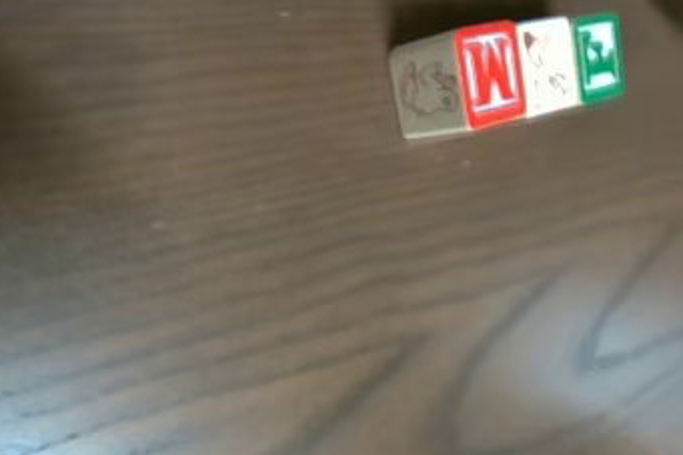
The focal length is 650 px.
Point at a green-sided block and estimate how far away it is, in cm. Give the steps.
Position in the image: (597, 33)
Edges: (595, 15), (604, 100)
Size in pixels = √((604 - 595)² + (100 - 15)²) = 85 px
Real size ≈ 3.0 cm
Distance = focal length × real size / size in pixels = 650 × 3.0 / 85 = 22.9 cm
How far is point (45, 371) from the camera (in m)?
0.162
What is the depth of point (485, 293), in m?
0.255
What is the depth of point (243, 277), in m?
0.192
